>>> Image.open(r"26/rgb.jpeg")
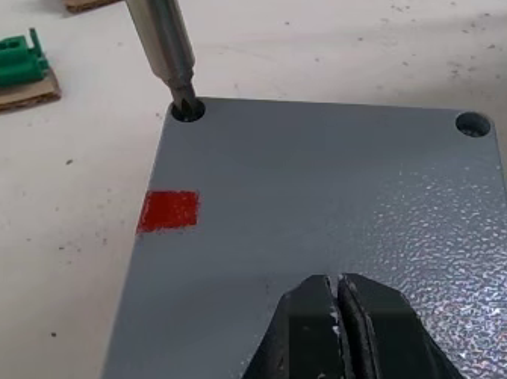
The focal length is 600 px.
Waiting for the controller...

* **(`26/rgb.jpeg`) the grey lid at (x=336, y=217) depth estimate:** 4.4 inches
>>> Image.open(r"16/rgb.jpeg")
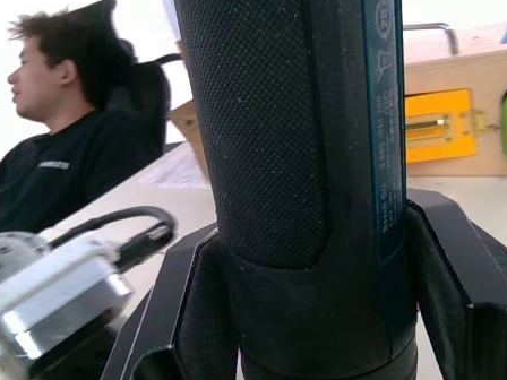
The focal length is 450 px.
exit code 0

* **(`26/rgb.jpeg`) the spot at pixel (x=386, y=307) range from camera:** 3.3 inches
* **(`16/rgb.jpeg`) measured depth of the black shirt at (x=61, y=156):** 40.2 inches
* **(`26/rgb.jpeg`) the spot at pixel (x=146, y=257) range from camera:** 4.3 inches
